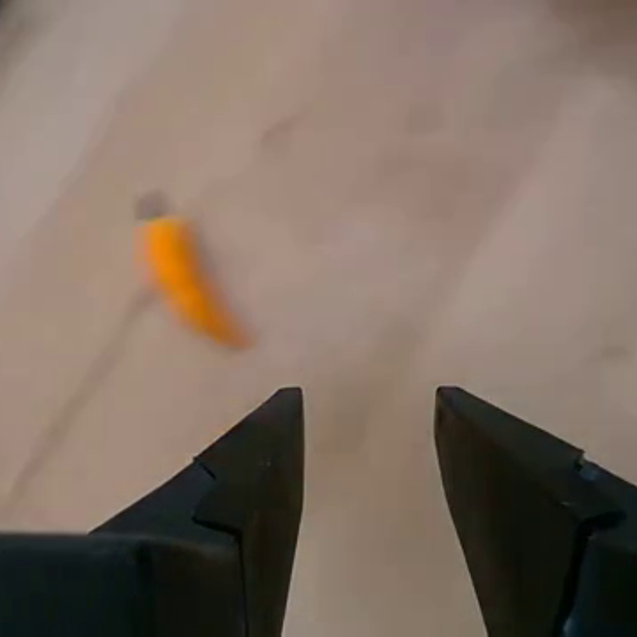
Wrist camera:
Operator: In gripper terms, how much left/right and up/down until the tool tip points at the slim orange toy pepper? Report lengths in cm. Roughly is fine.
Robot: 6 cm left, 0 cm up
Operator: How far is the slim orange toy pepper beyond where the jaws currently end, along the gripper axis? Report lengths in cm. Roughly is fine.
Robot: 9 cm
